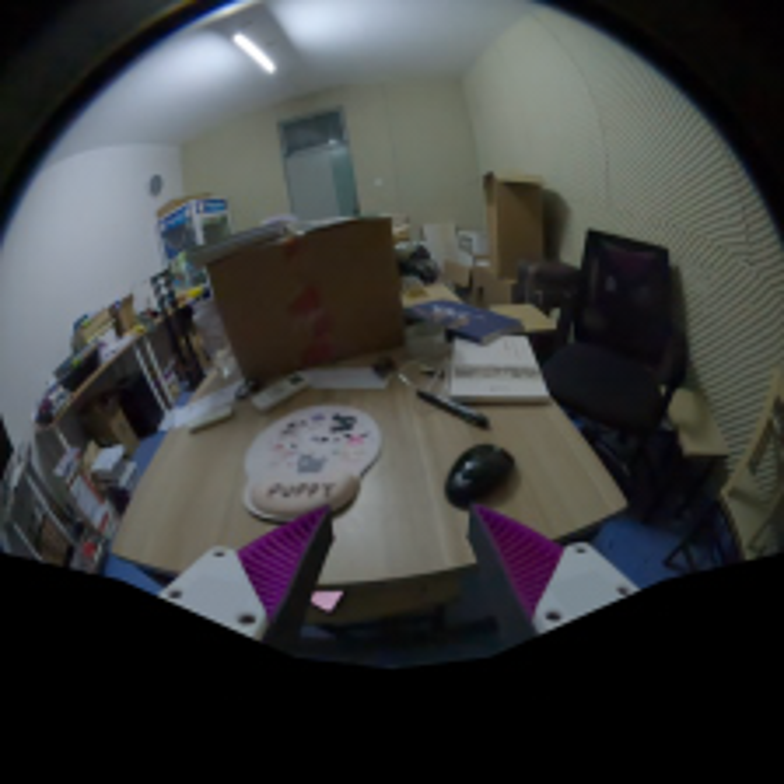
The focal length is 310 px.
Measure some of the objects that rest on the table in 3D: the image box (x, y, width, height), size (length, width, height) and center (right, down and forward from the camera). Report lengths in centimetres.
black computer mouse: [444, 444, 70, 64], [8.8, 5.0, 3.9], [10.4, 10.4, 35.6] cm

